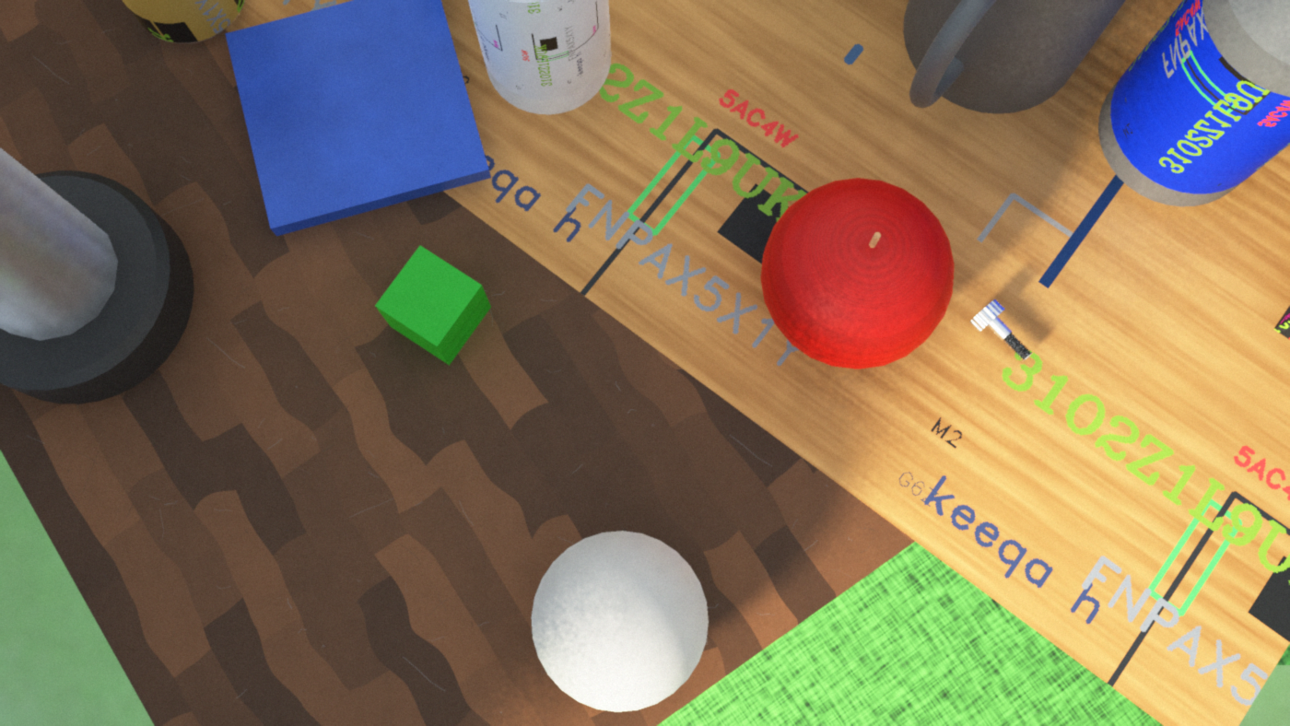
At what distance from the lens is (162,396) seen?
0.511m

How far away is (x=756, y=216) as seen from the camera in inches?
20.88

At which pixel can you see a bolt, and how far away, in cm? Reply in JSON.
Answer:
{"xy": [999, 327], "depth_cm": 50.8}

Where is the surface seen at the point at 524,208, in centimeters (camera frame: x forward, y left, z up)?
(53.1, 5.3, 6.8)

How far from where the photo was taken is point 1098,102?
0.544 m

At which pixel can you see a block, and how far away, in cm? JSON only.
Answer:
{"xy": [434, 305], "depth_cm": 48.8}

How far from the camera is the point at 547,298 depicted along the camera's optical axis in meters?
0.521

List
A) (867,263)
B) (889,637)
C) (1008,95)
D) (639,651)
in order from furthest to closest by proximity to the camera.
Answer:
1. (889,637)
2. (1008,95)
3. (867,263)
4. (639,651)

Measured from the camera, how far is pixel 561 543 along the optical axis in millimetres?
496

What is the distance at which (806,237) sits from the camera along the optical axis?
46.0 centimetres

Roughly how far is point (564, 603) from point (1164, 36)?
32.0cm

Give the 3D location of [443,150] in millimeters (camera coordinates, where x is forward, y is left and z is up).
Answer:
(528, 88, 93)

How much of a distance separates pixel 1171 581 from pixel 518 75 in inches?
13.48

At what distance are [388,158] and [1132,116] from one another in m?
0.318

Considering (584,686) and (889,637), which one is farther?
(889,637)

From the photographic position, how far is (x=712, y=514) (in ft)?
1.636

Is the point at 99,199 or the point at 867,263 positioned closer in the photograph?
the point at 867,263

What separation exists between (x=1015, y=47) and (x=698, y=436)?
204 millimetres

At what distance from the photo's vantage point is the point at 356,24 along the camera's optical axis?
0.543m
